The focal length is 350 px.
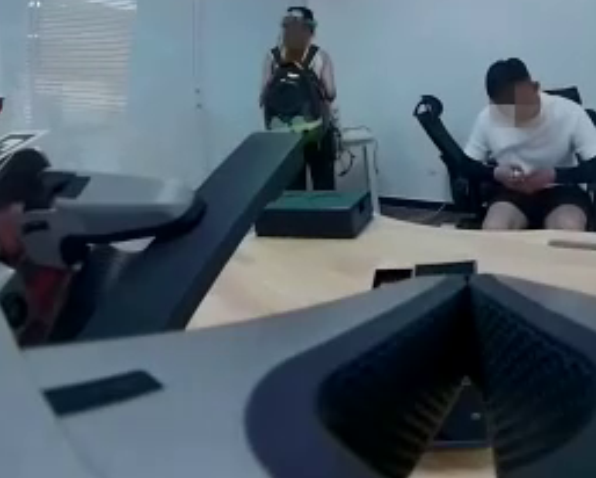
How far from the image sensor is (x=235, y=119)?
291.6cm

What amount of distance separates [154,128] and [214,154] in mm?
498

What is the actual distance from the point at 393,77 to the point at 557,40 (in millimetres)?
1413

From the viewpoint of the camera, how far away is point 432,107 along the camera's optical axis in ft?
6.431

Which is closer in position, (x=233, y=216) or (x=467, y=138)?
(x=233, y=216)

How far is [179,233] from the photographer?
0.667 feet

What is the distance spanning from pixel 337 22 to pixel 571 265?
10.523ft

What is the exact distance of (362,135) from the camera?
250.0 centimetres

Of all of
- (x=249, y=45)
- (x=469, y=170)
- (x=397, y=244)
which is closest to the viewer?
(x=397, y=244)

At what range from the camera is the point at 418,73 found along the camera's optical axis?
2.462m

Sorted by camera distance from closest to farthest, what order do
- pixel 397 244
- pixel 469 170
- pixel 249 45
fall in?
pixel 397 244
pixel 469 170
pixel 249 45

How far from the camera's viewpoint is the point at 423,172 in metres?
2.770

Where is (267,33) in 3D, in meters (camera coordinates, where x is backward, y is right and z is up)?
(-2.840, -0.379, 1.681)

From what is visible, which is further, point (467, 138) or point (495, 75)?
point (467, 138)

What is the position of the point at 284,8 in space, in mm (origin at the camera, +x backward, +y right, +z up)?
(-2846, -282, 1973)

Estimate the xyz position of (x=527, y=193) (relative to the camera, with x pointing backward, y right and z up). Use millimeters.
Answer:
(-1159, 853, 126)

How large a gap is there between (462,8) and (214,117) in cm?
209.7

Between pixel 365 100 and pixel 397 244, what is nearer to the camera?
pixel 397 244

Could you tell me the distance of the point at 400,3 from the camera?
236.8 centimetres

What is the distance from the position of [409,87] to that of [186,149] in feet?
5.848

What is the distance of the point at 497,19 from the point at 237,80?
211.1cm

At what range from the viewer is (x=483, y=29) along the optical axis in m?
1.923

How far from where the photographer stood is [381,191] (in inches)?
125.16
